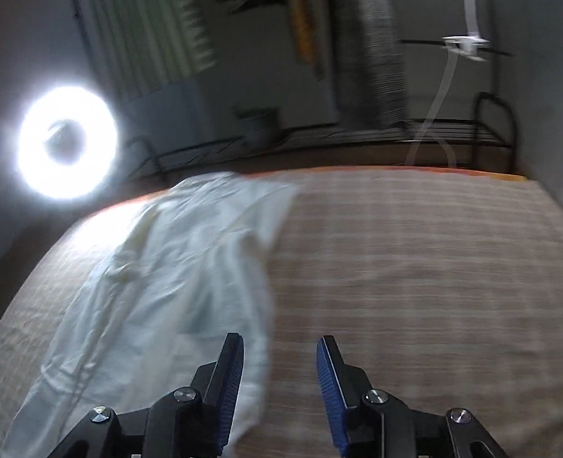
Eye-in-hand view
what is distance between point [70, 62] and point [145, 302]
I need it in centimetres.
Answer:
118.3 cm.
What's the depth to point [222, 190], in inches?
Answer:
19.6 in.
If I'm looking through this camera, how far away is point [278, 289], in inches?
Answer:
12.1 in.
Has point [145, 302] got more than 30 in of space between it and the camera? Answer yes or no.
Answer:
No.
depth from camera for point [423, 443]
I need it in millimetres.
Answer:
55 mm.
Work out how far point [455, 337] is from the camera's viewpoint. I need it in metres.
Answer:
0.213 m.
